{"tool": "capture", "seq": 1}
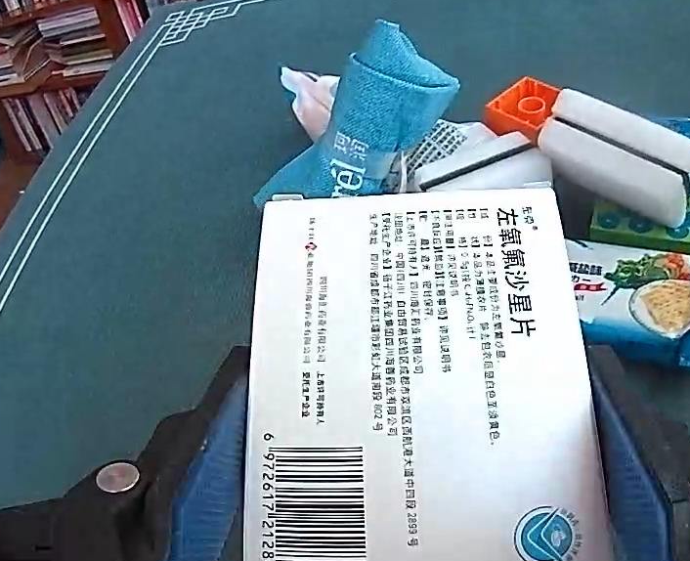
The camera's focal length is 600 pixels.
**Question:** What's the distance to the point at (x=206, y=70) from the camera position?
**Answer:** about 45.2 centimeters

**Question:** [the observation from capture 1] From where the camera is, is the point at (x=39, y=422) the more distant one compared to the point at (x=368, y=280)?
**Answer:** yes

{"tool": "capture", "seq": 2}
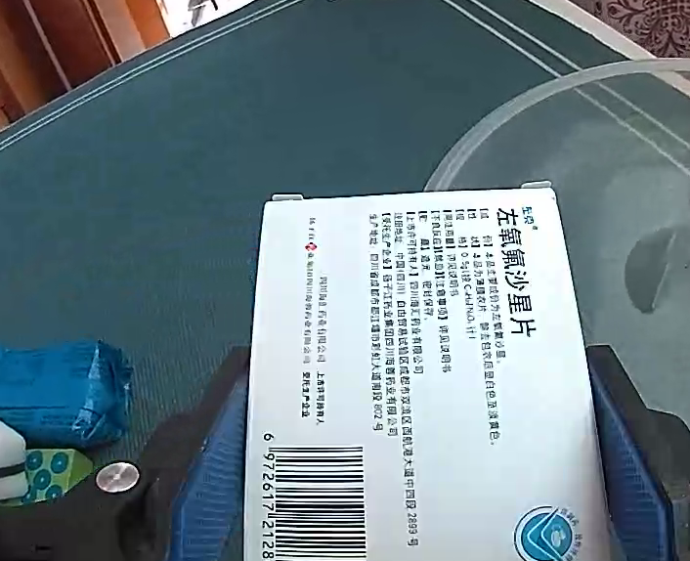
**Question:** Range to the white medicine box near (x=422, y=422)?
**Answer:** about 10.2 centimeters

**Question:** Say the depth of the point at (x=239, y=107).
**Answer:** about 39.5 centimeters

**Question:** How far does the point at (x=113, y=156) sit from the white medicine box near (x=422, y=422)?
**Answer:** about 36.5 centimeters

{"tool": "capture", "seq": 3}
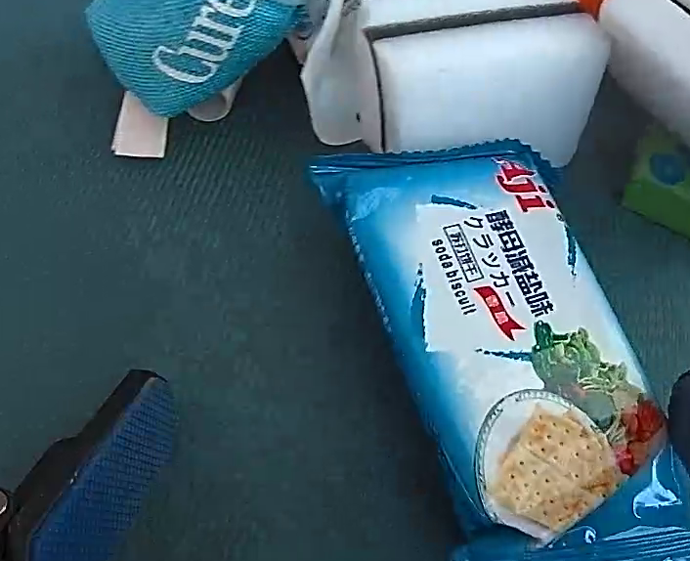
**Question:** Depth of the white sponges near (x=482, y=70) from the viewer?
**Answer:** about 11.4 centimeters

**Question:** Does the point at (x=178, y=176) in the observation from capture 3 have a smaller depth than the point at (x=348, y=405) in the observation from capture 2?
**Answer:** no

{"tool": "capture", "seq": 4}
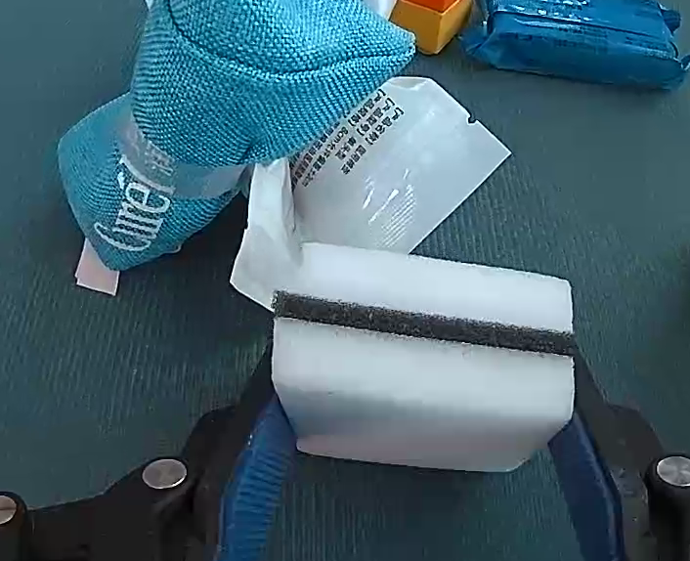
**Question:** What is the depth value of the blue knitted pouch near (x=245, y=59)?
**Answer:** about 9.6 centimeters

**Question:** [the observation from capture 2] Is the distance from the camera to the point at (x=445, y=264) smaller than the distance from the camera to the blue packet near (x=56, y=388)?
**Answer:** yes

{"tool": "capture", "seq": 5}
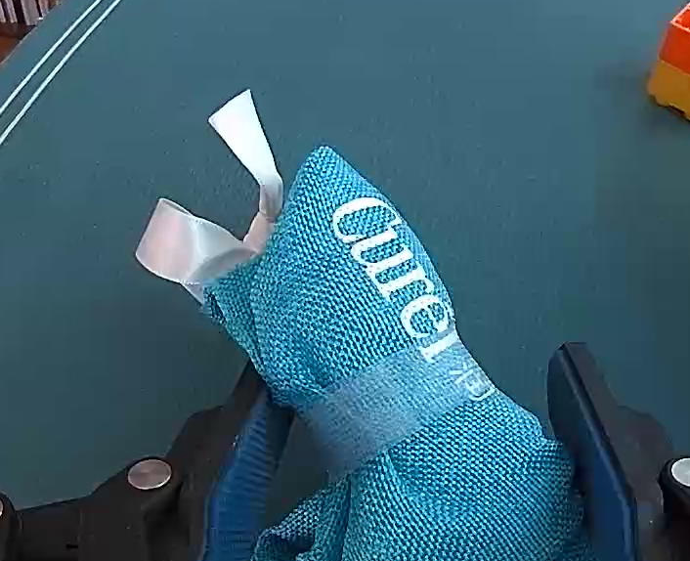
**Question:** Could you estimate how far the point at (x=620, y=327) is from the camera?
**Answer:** about 17.2 centimeters

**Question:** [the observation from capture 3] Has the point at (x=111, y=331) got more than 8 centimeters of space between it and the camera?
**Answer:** yes

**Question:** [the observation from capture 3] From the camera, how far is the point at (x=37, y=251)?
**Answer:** about 14.6 centimeters

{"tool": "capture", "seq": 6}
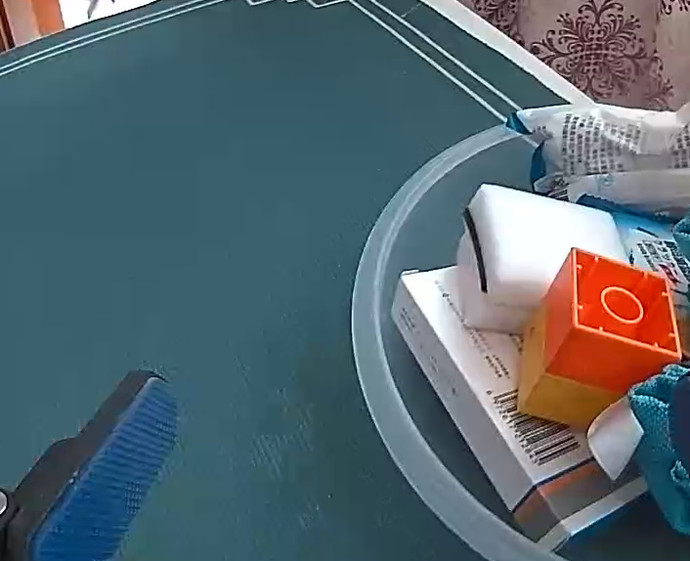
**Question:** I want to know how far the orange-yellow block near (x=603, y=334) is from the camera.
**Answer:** about 13.6 centimeters

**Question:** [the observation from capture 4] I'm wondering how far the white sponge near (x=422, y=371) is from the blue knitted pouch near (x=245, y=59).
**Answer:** about 5.9 centimeters

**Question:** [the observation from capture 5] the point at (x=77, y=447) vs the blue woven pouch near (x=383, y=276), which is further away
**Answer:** the point at (x=77, y=447)

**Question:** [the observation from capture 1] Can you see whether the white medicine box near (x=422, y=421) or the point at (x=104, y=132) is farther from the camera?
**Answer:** the point at (x=104, y=132)

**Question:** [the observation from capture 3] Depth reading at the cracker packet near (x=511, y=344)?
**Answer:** about 10.7 centimeters

